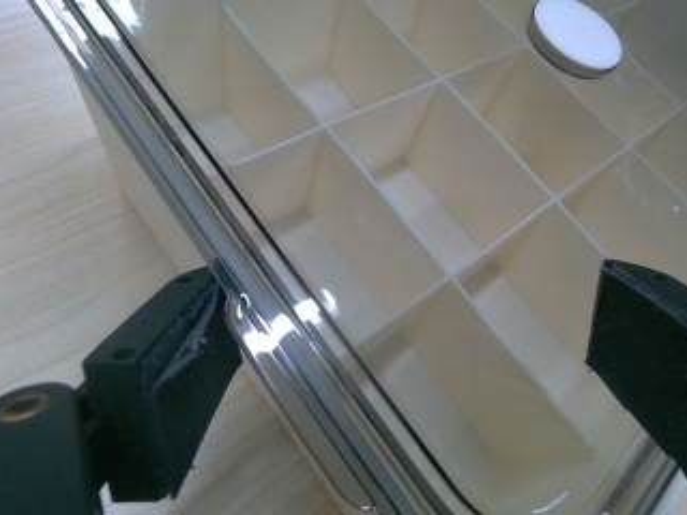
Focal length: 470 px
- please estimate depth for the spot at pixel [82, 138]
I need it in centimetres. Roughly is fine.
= 18
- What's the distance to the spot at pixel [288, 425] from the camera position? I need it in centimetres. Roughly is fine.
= 15
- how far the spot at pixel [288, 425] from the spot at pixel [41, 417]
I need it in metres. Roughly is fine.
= 0.10
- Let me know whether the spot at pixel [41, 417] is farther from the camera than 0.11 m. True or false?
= false
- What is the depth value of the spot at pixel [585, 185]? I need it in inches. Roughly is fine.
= 7
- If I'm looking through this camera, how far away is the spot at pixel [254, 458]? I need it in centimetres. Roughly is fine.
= 15
